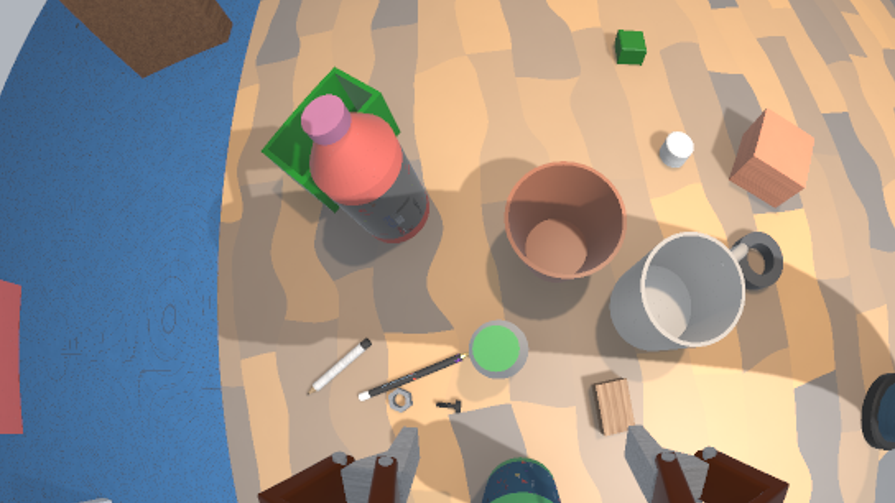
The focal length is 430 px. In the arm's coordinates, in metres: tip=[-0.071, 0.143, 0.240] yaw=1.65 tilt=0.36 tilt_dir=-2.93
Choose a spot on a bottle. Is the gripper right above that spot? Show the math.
Bottle: at (499, 349)
Spot straight below the gripper: (521, 394)
Gap right in the picture ≈ -0.014 m
Gap up in the picture ≈ 0.038 m
Picture right, in the arm's axes = (cos(yaw), sin(yaw)) = (cos(1.65), sin(1.65)) = (-0.079, 0.997)
Picture up, in the arm's axes = (-sin(yaw), cos(yaw)) = (-0.997, -0.079)
Move = gap right × picture right + gap up × picture up = -0.014 × (-0.079, 0.997) + 0.038 × (-0.997, -0.079) = (-0.037, -0.017) m
Target = tip + move = (-0.071, 0.143) + (-0.037, -0.017) = (-0.108, 0.126) m
Distance to move = √((-0.037)² + (-0.017)²) = 0.041 m
Lined up (within 0.02 m)? 0.041 ≥ 0.02, so no
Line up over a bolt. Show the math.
Bolt: at (451, 405)
Spot straight below the gripper: (521, 394)
Gap right in the picture ≈ -0.060 m
Gap up in the picture ≈ -0.010 m
Picture right, in the arm's axes = (cos(yaw), sin(yaw)) = (cos(1.65), sin(1.65)) = (-0.079, 0.997)
Picture up, in the arm's axes = (-sin(yaw), cos(yaw)) = (-0.997, -0.079)
Move = gap right × picture right + gap up × picture up = -0.060 × (-0.079, 0.997) + (-0.010) × (-0.997, -0.079) = (0.015, -0.059) m
Target = tip + move = (-0.071, 0.143) + (0.015, -0.059) = (-0.056, 0.084) m
Distance to move = √(0.015² + (-0.059)²) = 0.061 m
Lined up before moving (within 0.02 m)? 0.061 ≥ 0.02, so no
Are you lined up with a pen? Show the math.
Pen: at (413, 377)
Spot straight below the gripper: (521, 394)
Gap right in the picture ≈ -0.094 m
Gap up in the picture ≈ 0.013 m
Picture right, in the arm's axes = (cos(yaw), sin(yaw)) = (cos(1.65), sin(1.65)) = (-0.079, 0.997)
Picture up, in the arm's axes = (-sin(yaw), cos(yaw)) = (-0.997, -0.079)
Move = gap right × picture right + gap up × picture up = -0.094 × (-0.079, 0.997) + 0.013 × (-0.997, -0.079) = (-0.006, -0.095) m
Target = tip + move = (-0.071, 0.143) + (-0.006, -0.095) = (-0.077, 0.048) m
Distance to move = √((-0.006)² + (-0.095)²) = 0.095 m
Lined up (within 0.02 m)? 0.095 ≥ 0.02, so no
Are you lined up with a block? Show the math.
Block: at (612, 406)
Spot straight below the gripper: (521, 394)
Gap right in the picture ≈ 0.077 m
Gap up in the picture ≈ -0.011 m
Picture right, in the arm's axes = (cos(yaw), sin(yaw)) = (cos(1.65), sin(1.65)) = (-0.079, 0.997)
Picture up, in the arm's axes = (-sin(yaw), cos(yaw)) = (-0.997, -0.079)
Move = gap right × picture right + gap up × picture up = 0.077 × (-0.079, 0.997) + (-0.011) × (-0.997, -0.079) = (0.005, 0.078) m
Target = tip + move = (-0.071, 0.143) + (0.005, 0.078) = (-0.066, 0.221) m
Distance to move = √(0.005² + 0.078²) = 0.078 m
Lined up (within 0.02 m)? 0.078 ≥ 0.02, so no
